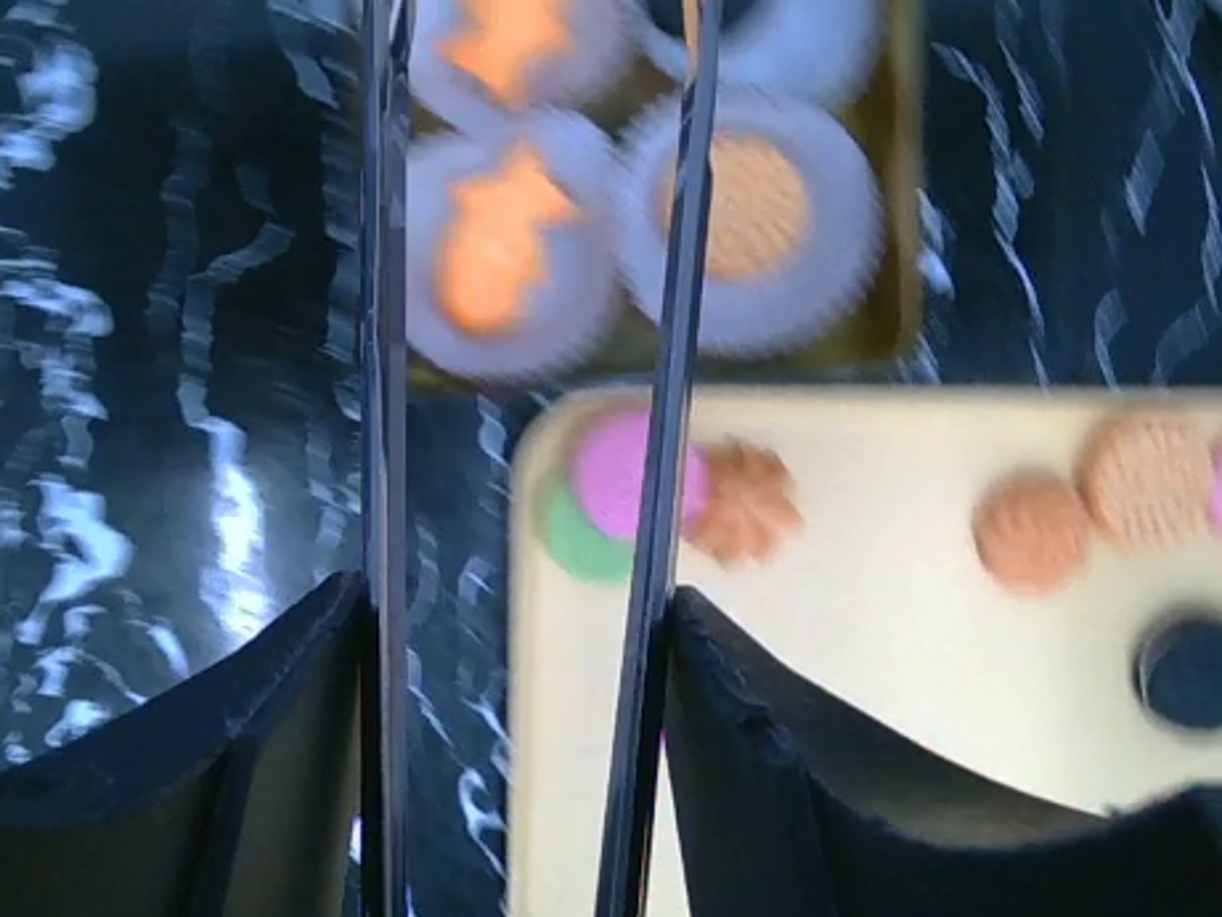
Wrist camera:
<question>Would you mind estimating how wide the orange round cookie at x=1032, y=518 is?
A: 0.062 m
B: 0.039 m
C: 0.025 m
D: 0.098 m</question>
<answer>B</answer>
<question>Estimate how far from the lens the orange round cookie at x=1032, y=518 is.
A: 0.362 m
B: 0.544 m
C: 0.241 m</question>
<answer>A</answer>
